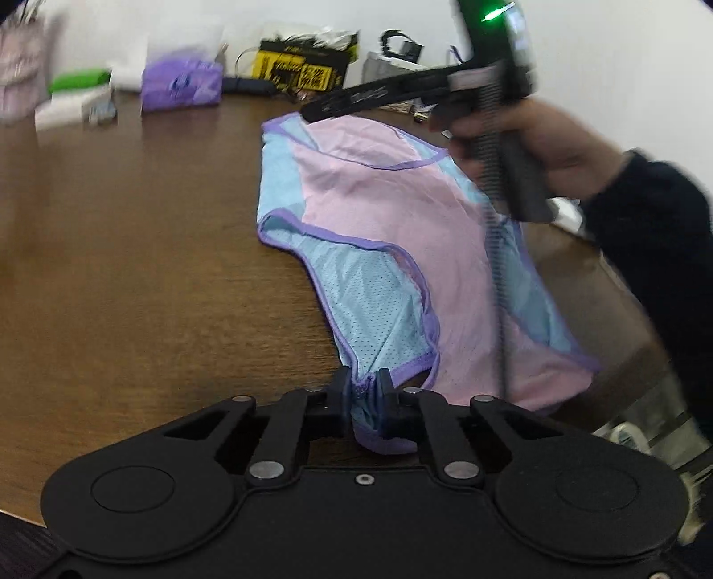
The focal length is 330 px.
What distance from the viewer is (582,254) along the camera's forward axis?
1.299 feet

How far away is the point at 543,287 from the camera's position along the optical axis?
0.898 feet

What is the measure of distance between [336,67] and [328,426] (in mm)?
680

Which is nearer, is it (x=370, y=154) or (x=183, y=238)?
(x=183, y=238)

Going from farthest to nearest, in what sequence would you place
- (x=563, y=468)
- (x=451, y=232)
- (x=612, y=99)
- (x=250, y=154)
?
(x=612, y=99), (x=250, y=154), (x=451, y=232), (x=563, y=468)

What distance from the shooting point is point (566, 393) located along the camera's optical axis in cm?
18.9

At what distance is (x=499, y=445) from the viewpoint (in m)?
0.066

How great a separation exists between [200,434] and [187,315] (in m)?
0.116

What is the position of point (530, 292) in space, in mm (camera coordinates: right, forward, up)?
(143, 260, 1)

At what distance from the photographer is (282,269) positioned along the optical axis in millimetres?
217

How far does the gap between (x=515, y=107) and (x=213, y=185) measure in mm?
255

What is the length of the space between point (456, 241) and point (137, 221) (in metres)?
0.267

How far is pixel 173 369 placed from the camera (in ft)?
0.477

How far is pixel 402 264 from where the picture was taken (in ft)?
0.787

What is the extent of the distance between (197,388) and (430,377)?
11.8 centimetres

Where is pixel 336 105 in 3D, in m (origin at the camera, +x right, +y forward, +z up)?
(-0.021, 0.221, 0.141)

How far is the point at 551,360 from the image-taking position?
0.210 m

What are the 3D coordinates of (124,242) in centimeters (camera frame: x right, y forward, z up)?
(-17.2, 19.2, 3.7)

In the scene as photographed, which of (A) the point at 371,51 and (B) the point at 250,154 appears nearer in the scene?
(B) the point at 250,154

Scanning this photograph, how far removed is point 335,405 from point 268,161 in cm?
29.1

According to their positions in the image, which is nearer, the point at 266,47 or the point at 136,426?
the point at 136,426

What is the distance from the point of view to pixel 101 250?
7.10 inches

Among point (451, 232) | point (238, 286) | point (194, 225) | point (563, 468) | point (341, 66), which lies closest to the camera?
point (563, 468)
